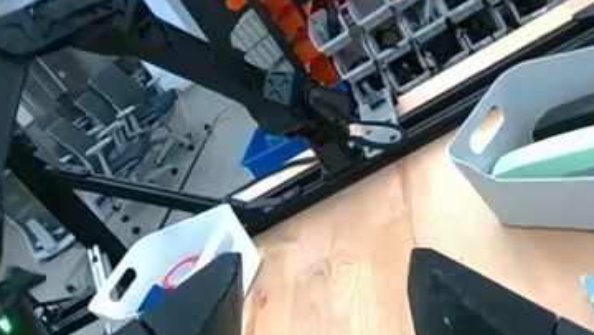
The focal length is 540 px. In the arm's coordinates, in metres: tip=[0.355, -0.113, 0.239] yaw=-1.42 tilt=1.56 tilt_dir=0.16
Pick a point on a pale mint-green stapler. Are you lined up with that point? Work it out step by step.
Pale mint-green stapler: at (581, 144)
Going straight down, the gripper lands: below the image
Gap right in the image ≈ 0.149 m
Gap up in the image ≈ 0.284 m
Image right, in the arm's axes = (cos(yaw), sin(yaw)) = (cos(-1.42), sin(-1.42)) = (0.150, -0.989)
Image up, in the arm's axes = (-sin(yaw), cos(yaw)) = (0.989, 0.150)
Move = gap right * image right + gap up * image up = 0.149 * (0.150, -0.989) + 0.284 * (0.989, 0.150) = (0.303, -0.105) m
New position = tip + move = (0.355, -0.113) + (0.303, -0.105) = (0.658, -0.218) m
Distance to move = sqrt(0.303^2 + (-0.105)^2) = 0.321 m
Lined up (within 0.02 m)? 0.321 >= 0.02, so no
